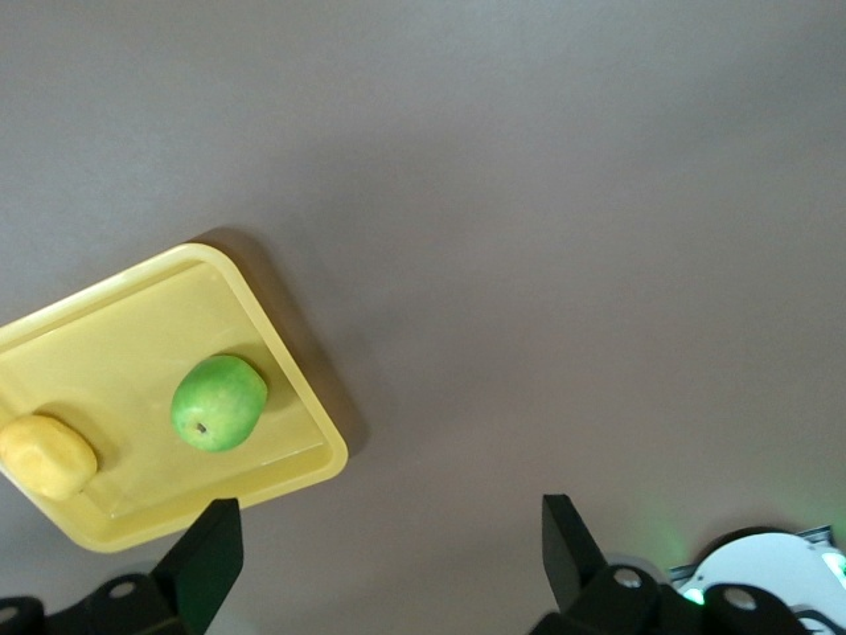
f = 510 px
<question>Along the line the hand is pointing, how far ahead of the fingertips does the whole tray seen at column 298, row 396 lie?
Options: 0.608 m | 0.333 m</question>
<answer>0.333 m</answer>
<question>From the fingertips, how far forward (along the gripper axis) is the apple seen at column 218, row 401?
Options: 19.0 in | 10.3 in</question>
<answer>10.3 in</answer>
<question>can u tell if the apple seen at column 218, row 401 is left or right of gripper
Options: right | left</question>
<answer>left</answer>
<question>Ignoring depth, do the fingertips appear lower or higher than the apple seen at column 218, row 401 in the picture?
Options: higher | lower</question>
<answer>lower</answer>
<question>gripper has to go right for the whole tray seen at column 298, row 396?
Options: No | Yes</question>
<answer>No</answer>
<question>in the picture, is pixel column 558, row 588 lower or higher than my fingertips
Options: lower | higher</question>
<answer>lower</answer>
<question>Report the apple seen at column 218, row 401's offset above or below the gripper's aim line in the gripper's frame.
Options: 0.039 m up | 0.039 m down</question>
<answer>0.039 m down</answer>
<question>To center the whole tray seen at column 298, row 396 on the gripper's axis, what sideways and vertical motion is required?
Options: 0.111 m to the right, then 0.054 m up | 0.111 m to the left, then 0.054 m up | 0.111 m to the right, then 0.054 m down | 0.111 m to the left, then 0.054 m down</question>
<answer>0.111 m to the left, then 0.054 m down</answer>
